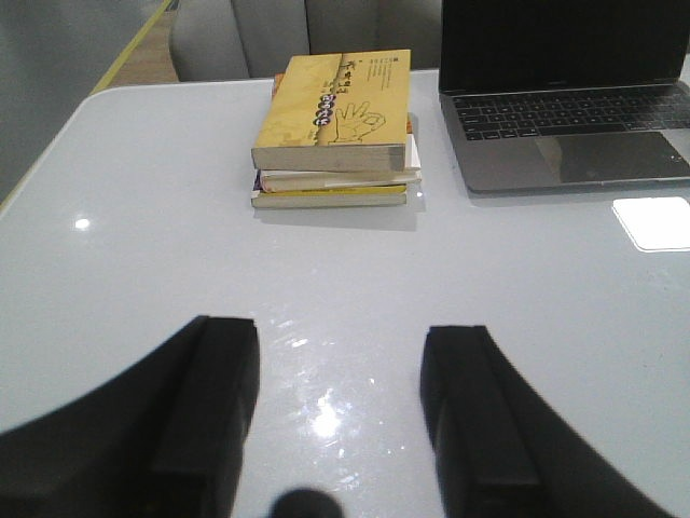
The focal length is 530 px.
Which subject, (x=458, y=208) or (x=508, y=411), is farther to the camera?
(x=458, y=208)

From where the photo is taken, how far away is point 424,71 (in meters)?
0.74

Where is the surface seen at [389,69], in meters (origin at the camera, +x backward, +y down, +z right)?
(-0.594, -0.185, 0.049)

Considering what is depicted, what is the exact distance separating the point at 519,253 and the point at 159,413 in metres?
0.42

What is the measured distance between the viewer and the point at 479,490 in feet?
0.23

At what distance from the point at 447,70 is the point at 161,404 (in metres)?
0.64

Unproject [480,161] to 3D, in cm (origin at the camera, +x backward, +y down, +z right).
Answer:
(-55.2, -7.7, 14.0)

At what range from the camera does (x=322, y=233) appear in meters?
0.49

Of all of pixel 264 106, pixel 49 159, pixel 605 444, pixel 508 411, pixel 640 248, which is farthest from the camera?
pixel 264 106

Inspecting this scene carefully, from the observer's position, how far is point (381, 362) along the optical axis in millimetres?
382

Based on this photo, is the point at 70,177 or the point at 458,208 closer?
the point at 458,208

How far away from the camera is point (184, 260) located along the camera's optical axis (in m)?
0.48

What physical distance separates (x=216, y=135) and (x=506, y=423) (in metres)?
0.61

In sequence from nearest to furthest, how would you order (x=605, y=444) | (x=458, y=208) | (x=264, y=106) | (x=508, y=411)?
(x=508, y=411) < (x=605, y=444) < (x=458, y=208) < (x=264, y=106)

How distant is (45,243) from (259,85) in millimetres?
358

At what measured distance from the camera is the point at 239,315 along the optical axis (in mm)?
423

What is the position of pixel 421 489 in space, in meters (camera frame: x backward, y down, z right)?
(-0.313, 0.149, 0.044)

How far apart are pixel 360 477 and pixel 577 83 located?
0.56 metres

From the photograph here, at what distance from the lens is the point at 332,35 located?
982 millimetres

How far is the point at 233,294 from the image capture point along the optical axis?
17.34 inches

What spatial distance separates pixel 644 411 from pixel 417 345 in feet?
0.49

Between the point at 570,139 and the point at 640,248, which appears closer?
the point at 640,248

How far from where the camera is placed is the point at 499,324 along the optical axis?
15.81 inches
